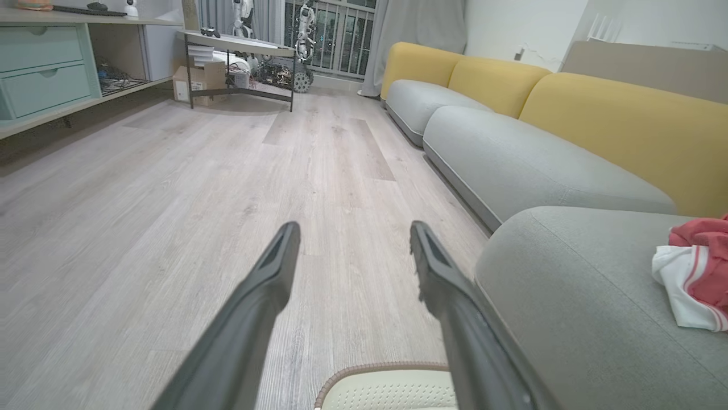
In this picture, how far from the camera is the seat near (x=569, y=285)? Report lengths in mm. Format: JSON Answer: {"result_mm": 475}
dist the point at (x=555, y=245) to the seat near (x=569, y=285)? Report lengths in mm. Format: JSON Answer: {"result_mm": 81}
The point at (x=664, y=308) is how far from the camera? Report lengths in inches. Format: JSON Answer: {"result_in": 14.8}
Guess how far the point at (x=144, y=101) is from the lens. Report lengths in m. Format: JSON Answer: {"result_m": 1.875}
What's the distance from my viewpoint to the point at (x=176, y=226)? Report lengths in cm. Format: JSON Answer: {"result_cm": 86.3}
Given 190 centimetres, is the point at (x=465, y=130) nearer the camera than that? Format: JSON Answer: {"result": true}
